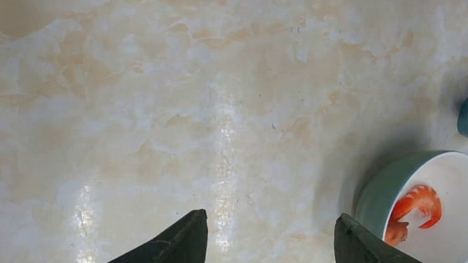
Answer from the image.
To bring the food seen at (422,200) over to the bowl seen at (442,245), does the robot need to move it down or up in the image?
A) up
B) down
Answer: B)
Right or left — which way should the gripper go to back away from the food seen at (422,200)?
A) left
B) right
Answer: A)
What horizontal direction in the frame should the bowl seen at (442,245) be shifted so that it lines up with the gripper?
A) right
B) left
Answer: B)
